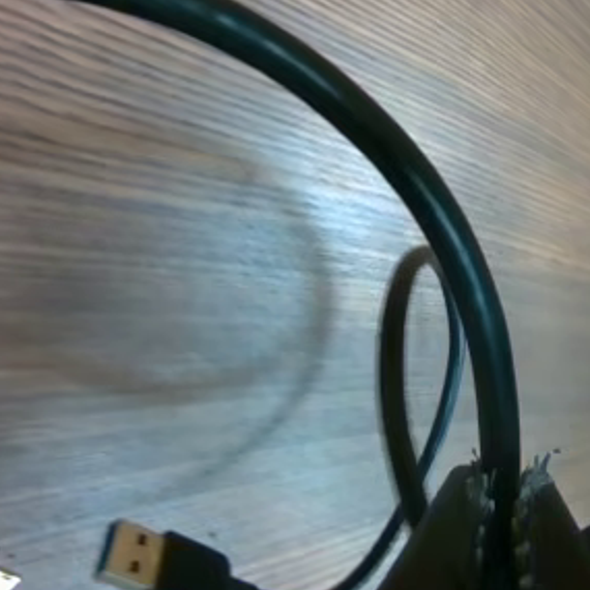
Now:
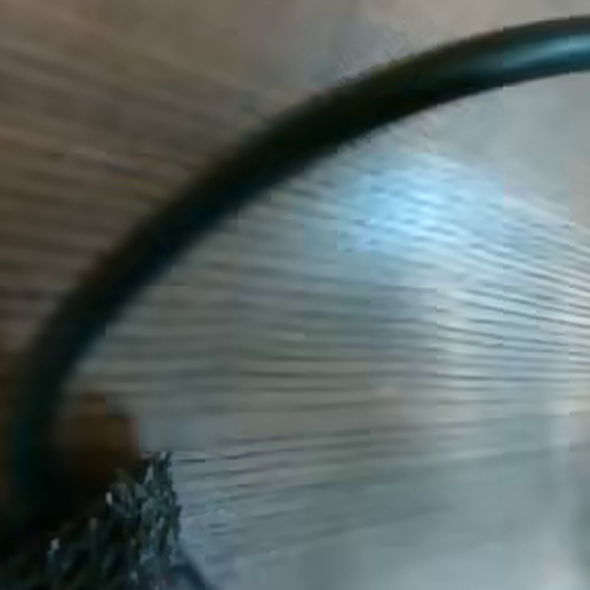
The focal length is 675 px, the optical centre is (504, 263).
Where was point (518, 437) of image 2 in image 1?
[202, 193]
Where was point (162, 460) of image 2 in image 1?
on the gripper
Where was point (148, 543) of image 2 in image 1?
on the gripper
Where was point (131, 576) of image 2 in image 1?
on the gripper
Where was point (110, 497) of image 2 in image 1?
on the gripper
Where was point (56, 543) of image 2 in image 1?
on the gripper
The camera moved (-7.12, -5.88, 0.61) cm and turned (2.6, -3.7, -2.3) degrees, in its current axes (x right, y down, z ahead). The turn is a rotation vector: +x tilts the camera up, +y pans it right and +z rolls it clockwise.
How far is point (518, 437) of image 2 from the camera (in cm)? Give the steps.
In image 1: (202, 193)
Lens distortion: small
Corrected for the turn = (202, 193) rotated by (-2.6, 3.7, 2.3) degrees = (256, 214)
Shift in x = 256 - 518 = -262 px
Pixels from centre = 256 - 504 = -248 px
Depth = (focal length · move right - pixels from centre · move ahead) / shift = (675 · (-7.12) - (-248) · 0.61) / (-262) = (-4806 - (-151.28)) / (-262) = -4654.72 / (-262) = 17.8 cm
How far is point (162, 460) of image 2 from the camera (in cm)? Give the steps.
In image 1: it moves with the camera, so can't triangulate
Depth ≈ 9.3 cm
